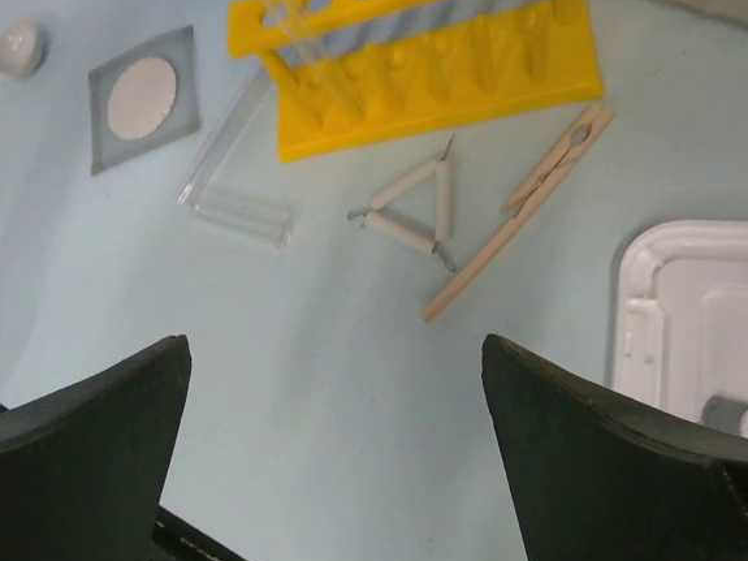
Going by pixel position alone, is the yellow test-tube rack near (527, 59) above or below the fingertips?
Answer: In the photo, the yellow test-tube rack near (527, 59) is above the fingertips.
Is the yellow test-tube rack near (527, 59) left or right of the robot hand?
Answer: Right, as far as I can tell.
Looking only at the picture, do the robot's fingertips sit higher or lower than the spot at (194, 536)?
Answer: The robot's fingertips are higher in the picture.
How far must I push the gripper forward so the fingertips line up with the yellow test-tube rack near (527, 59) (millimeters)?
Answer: Around 257 millimeters forward.
